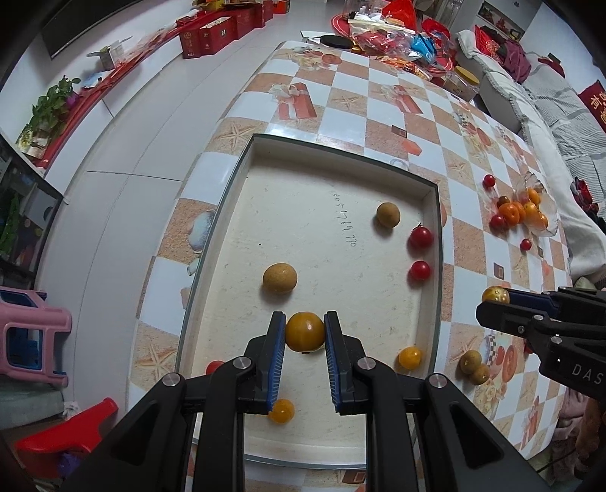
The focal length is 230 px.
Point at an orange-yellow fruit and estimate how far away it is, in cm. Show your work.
Location: (305, 330)
Edges: (305, 311), (305, 353)
Span in pixels = 353 - 311 = 42 px
Actual span: about 2.2 cm
Distance = focal length * actual span / span in pixels = 230 * 2.2 / 42 = 12.0 cm
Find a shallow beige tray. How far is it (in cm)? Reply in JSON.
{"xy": [341, 159], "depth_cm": 22.6}
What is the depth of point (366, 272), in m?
0.215
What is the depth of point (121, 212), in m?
0.776
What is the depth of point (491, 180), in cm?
27.0
